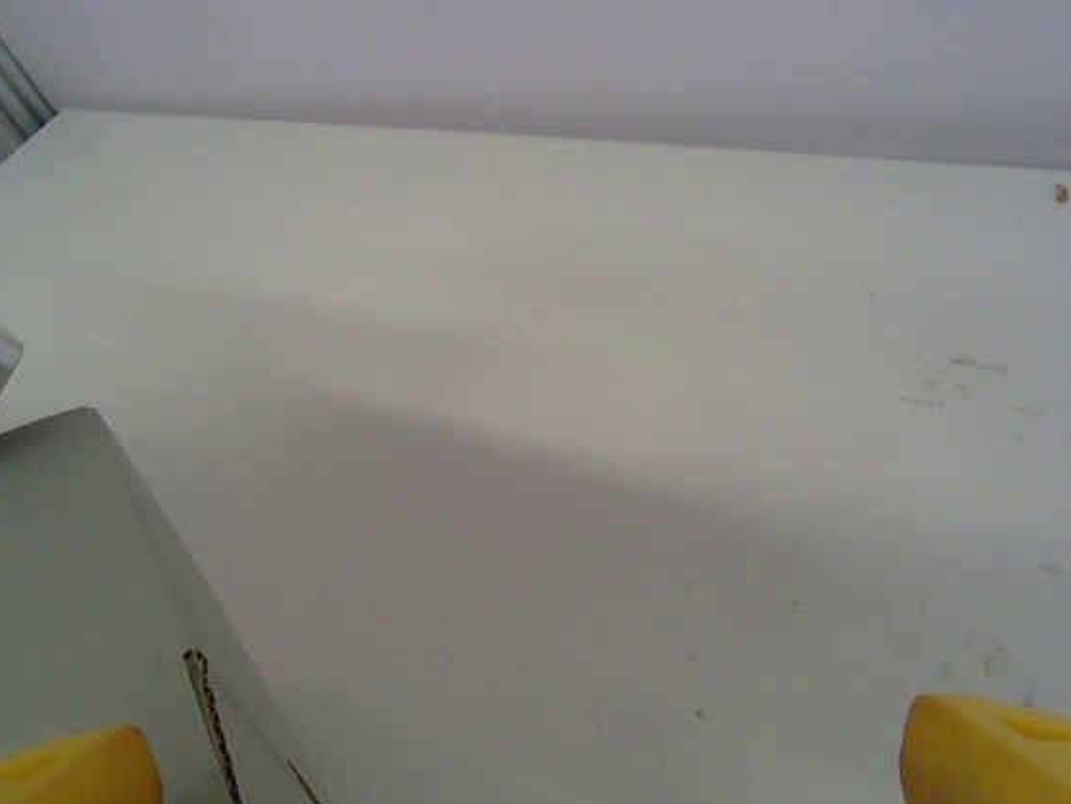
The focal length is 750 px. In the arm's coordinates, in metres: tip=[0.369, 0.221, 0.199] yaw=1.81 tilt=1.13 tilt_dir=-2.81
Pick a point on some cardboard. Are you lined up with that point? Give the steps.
Cardboard: at (77, 616)
Spot straight below the gripper: below the image
Error right in the image ~ -0.087 m
Error up in the image ~ 0.035 m
Image right, in the arm's axes = (cos(yaw), sin(yaw)) = (cos(1.81), sin(1.81)) = (-0.237, 0.972)
Image up, in the arm's axes = (-sin(yaw), cos(yaw)) = (-0.972, -0.237)
Move = error right * image right + error up * image up = -0.087 * (-0.237, 0.972) + 0.035 * (-0.972, -0.237) = (-0.013, -0.093) m
Goal = tip + move = (0.369, 0.221) + (-0.013, -0.093) = (0.356, 0.128) m
Distance to move = sqrt((-0.013)**2 + (-0.093)**2) = 0.094 m
Lined up (within 0.02 m)? 0.094 >= 0.02, so no
